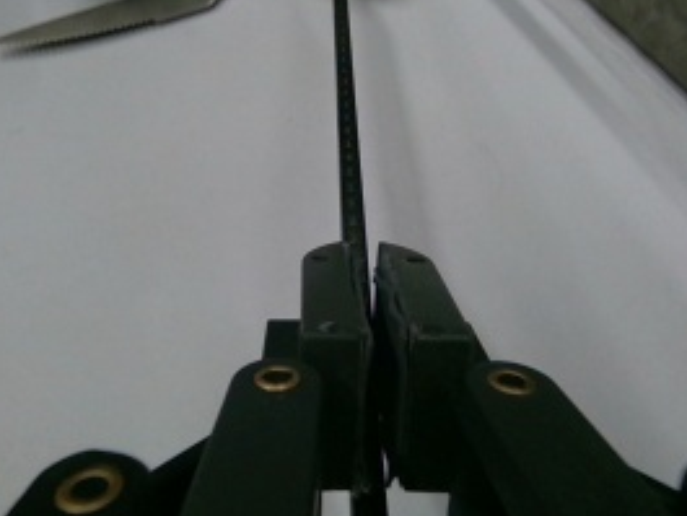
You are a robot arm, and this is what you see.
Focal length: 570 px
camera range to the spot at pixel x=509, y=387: 6.9 cm
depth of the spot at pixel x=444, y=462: 7.5 cm
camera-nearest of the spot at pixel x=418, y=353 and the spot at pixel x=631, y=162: The spot at pixel x=418, y=353
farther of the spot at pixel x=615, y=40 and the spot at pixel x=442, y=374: The spot at pixel x=615, y=40
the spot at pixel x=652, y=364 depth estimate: 15.3 cm
